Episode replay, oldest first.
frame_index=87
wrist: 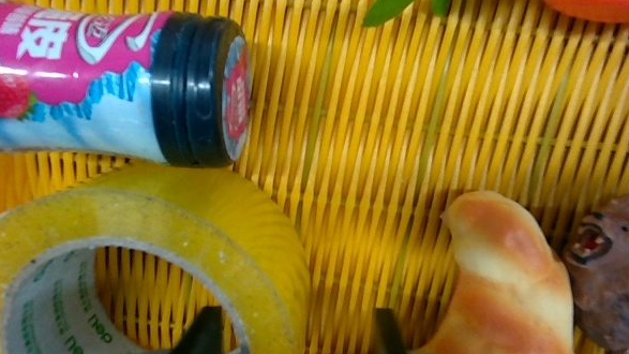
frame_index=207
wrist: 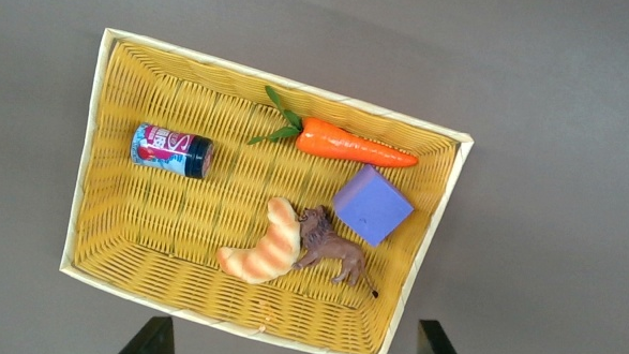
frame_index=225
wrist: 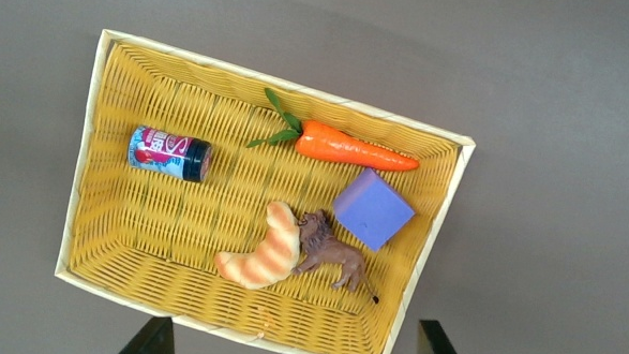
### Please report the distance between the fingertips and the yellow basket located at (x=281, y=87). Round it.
I estimate 0.29 meters.

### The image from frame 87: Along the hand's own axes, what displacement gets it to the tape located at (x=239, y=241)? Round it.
Go 0.02 meters left, 0.05 meters up and 0.04 meters back.

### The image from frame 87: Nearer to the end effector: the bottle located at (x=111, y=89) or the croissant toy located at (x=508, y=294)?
That's the croissant toy.

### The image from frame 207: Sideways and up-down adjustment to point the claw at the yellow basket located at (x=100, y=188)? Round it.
0.24 meters left and 0.01 meters up, roughly.

